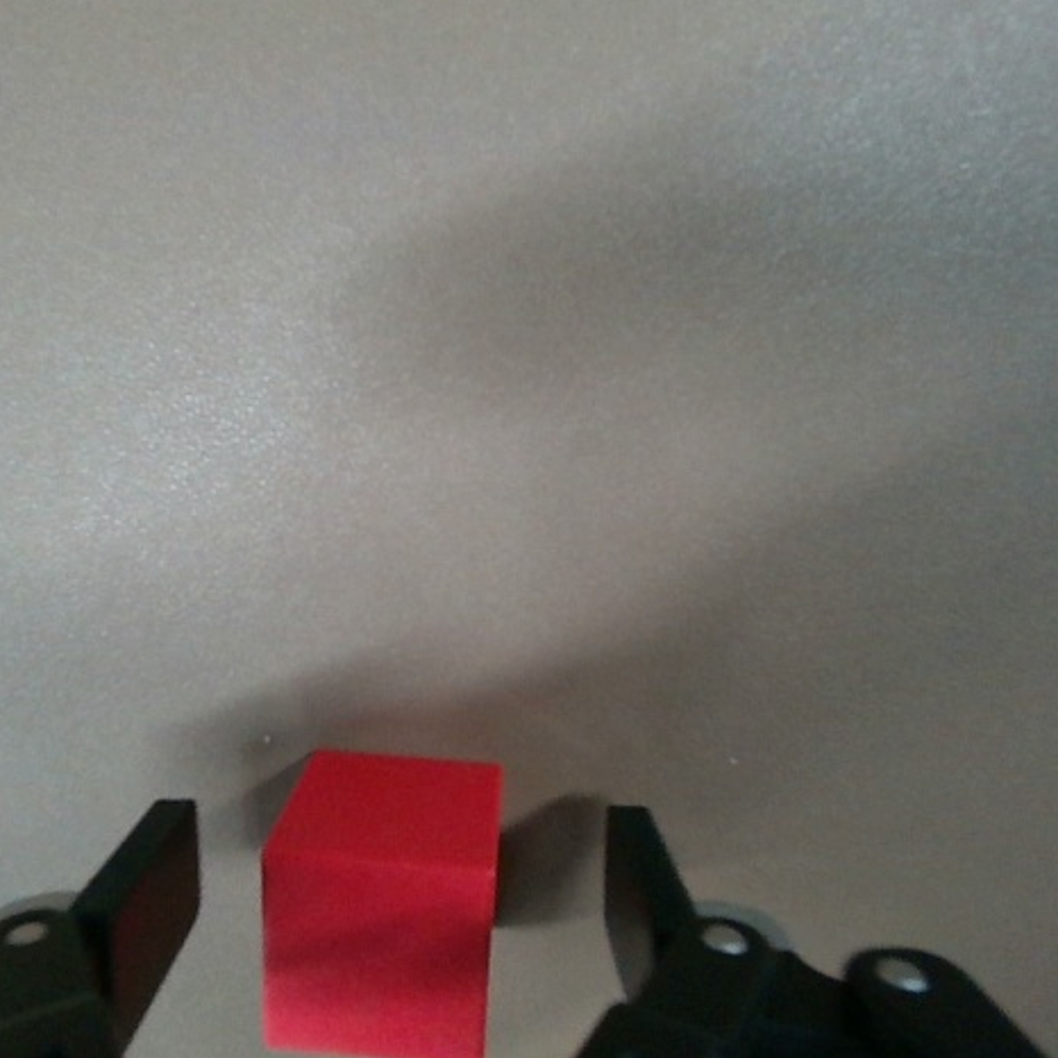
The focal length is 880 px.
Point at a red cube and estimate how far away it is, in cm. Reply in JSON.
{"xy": [382, 857], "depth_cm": 13.8}
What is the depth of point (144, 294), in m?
0.151
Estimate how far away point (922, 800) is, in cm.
15.4
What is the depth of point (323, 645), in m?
0.160
